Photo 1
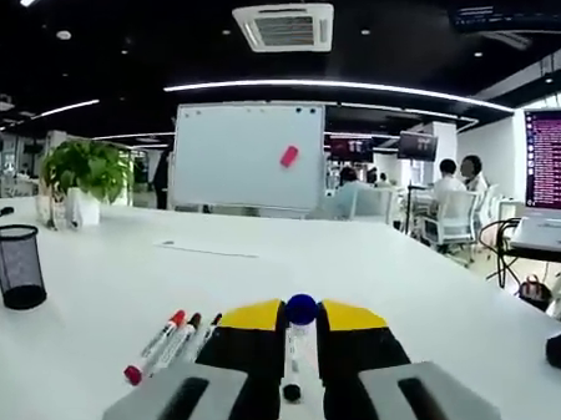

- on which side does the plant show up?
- Left.
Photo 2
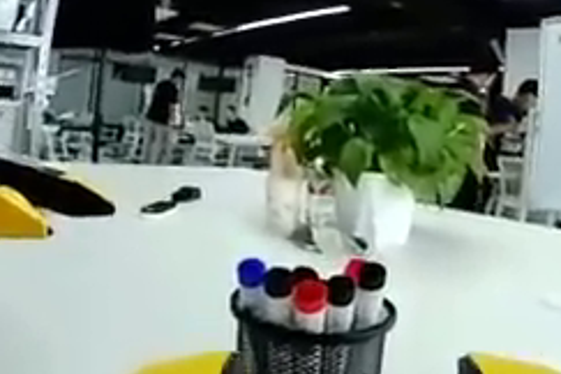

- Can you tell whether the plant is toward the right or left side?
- Right.
